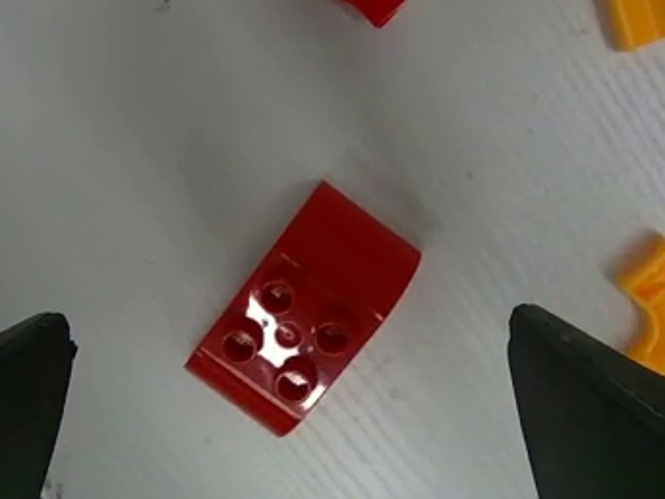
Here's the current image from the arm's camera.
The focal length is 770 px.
[request] Judging by the image, how wide do you think the red studded block at (325, 287) is (m)?
[reply] 0.031 meters
[request] If you measured the red studded block at (325, 287) with a tape, what would you get along its longest side (m)?
[reply] 0.058 meters
[request] In this picture, how far from the camera is the red studded block at (325, 287) (m)?
[reply] 0.184 meters
